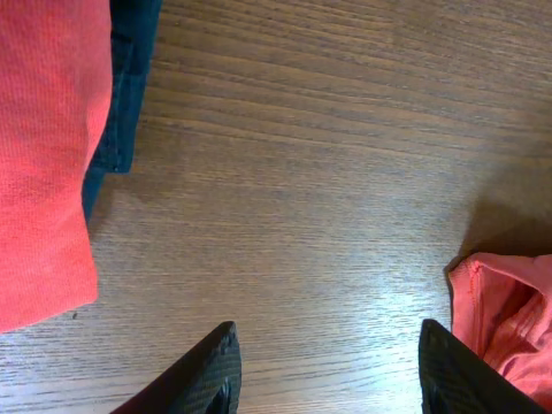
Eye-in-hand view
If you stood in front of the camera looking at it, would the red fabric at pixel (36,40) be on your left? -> no
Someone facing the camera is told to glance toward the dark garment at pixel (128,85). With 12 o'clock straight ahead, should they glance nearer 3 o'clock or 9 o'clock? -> 3 o'clock
